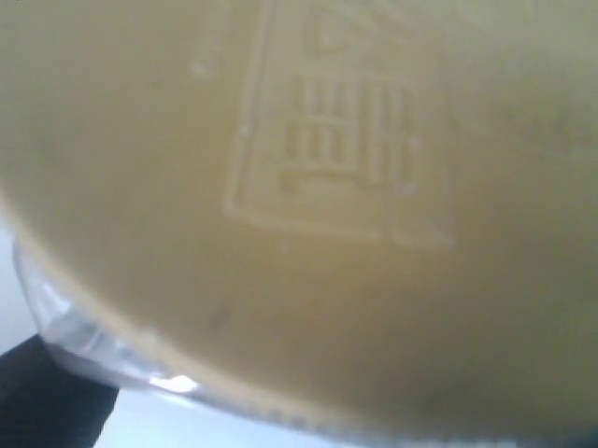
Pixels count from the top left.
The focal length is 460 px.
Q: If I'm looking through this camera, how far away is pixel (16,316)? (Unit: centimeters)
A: 19.6
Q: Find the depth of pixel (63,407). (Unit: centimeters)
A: 9.1
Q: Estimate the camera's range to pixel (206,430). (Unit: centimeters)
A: 17.7
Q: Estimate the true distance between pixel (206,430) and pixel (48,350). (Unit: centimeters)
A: 10.7
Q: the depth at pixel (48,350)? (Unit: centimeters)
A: 8.9
